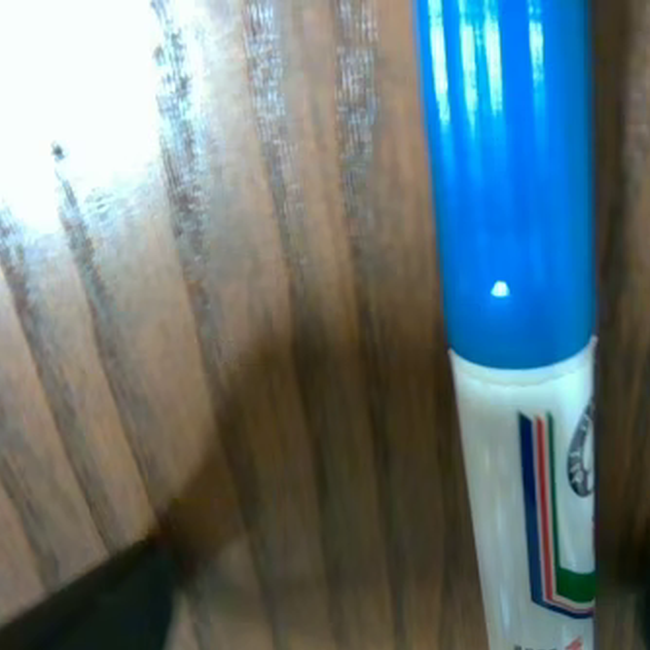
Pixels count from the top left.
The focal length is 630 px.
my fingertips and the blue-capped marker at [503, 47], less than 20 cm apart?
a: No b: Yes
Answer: b: Yes
